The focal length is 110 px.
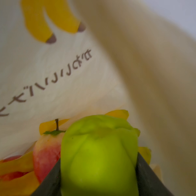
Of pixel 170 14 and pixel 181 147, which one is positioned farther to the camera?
pixel 170 14

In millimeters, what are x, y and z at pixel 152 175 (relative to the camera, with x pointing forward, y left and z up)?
(67, -33, -44)

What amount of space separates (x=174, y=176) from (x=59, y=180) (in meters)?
0.20

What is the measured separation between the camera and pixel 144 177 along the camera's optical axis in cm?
6.8

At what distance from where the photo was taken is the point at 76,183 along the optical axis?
0.07m

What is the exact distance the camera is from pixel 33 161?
0.487 feet

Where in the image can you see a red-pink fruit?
(44, 153)

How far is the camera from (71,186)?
66 mm

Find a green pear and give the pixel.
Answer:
(99, 153)

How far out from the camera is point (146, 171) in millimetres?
70

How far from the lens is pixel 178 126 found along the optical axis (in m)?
0.21

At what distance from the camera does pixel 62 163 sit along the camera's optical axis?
7.3 centimetres

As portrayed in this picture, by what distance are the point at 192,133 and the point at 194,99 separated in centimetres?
7.3

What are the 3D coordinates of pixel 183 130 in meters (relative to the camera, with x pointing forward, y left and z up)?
(0.209, -0.164, -0.059)

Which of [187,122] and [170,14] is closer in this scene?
[187,122]

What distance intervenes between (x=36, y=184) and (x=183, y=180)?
216mm

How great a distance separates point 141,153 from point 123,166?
111 mm

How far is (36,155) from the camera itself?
144mm
